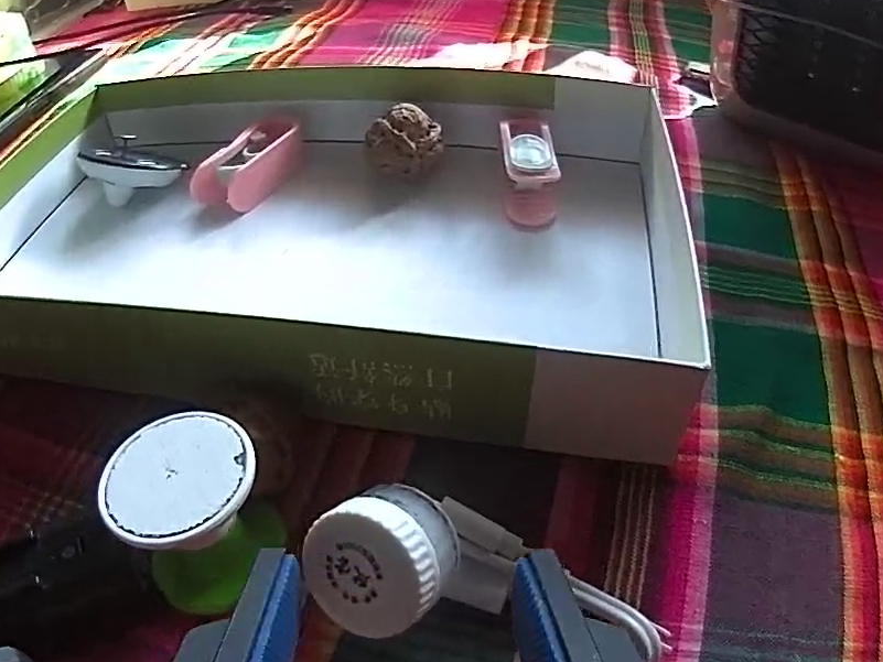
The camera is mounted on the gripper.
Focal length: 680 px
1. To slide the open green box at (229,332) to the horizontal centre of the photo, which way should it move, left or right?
Right
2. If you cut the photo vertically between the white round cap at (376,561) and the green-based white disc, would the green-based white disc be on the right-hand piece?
No
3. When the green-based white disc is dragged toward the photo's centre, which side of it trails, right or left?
Left
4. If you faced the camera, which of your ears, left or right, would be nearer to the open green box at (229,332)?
Right
